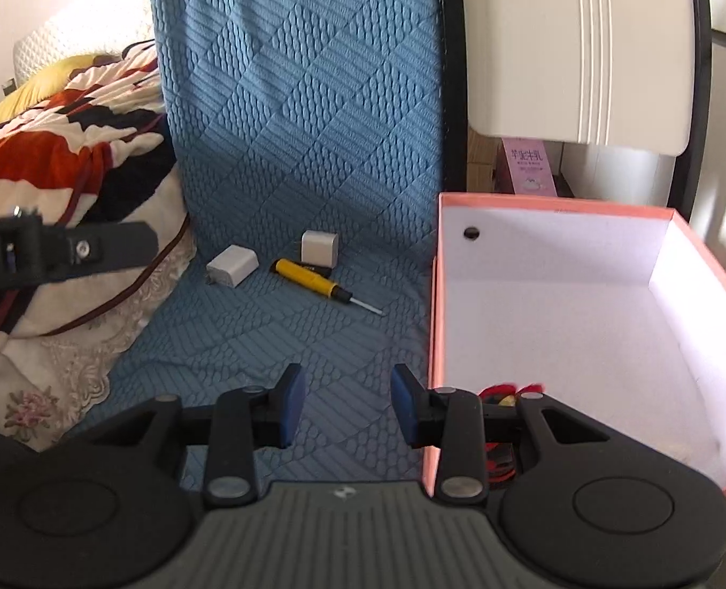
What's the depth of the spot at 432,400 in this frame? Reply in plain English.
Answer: The camera is separated from the spot at 432,400 by 100 millimeters.
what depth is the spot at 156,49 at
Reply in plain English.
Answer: The distance from the camera to the spot at 156,49 comes out to 373 millimeters.
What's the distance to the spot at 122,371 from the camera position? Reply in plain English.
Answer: The distance between the lens and the spot at 122,371 is 384 millimeters.
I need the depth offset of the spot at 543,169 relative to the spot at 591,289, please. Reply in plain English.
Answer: The camera's distance to the spot at 543,169 is greater than its distance to the spot at 591,289 by 734 millimeters.
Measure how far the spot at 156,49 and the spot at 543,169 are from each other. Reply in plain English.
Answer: The direct distance between the spot at 156,49 and the spot at 543,169 works out to 1171 millimeters.
